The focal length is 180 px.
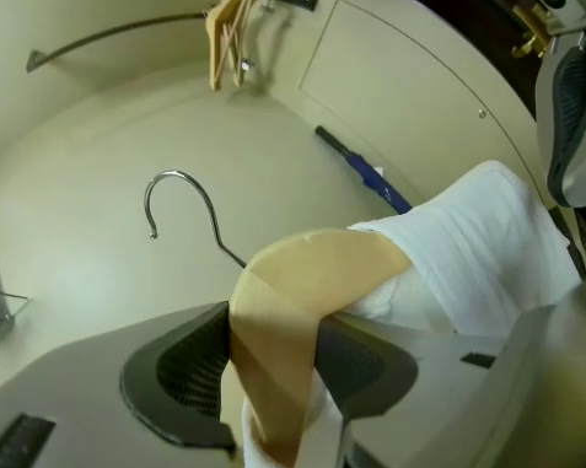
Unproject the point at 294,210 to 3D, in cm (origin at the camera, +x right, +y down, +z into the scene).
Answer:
(0.4, -6.6, 52.0)

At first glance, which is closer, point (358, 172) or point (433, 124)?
point (433, 124)

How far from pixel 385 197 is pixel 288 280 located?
64.0 cm

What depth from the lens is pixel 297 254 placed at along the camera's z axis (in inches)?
3.74

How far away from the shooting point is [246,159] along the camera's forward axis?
0.524m

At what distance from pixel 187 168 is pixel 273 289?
0.501m

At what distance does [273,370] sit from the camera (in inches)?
3.68

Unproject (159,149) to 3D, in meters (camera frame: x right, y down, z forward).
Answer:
(-0.393, -0.248, 0.430)

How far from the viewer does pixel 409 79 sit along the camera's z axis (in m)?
0.388

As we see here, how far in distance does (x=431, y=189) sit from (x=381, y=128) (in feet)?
0.901

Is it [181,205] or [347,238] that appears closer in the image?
[347,238]

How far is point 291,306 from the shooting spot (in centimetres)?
9.2

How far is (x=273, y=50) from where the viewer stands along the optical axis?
525 millimetres

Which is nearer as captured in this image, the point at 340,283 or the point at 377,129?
the point at 340,283

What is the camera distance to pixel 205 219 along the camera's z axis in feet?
1.389

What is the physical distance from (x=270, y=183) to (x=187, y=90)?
55.3cm

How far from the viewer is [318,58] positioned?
0.478 meters
